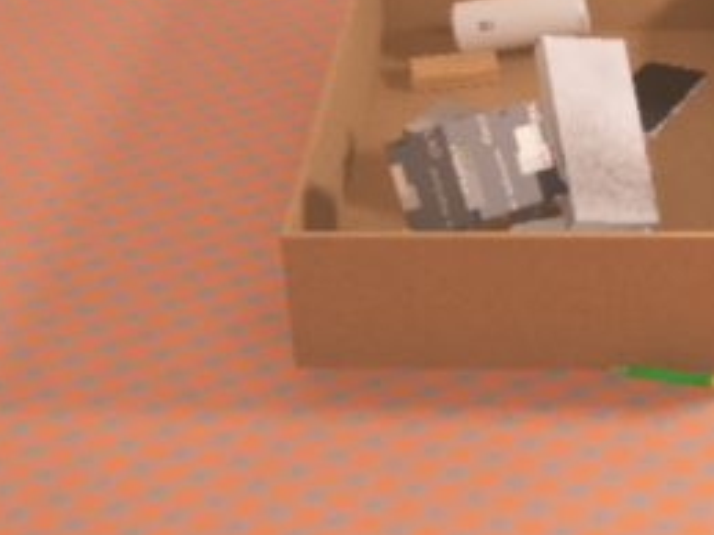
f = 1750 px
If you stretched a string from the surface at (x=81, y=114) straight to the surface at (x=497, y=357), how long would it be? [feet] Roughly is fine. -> 2ft
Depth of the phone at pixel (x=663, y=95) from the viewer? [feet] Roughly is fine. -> 5ft
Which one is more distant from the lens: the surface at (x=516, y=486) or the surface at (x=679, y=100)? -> the surface at (x=679, y=100)
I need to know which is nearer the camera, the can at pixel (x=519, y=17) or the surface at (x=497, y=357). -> the surface at (x=497, y=357)
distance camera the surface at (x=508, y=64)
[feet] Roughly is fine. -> 6ft
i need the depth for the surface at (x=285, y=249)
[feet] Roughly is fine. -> 4ft
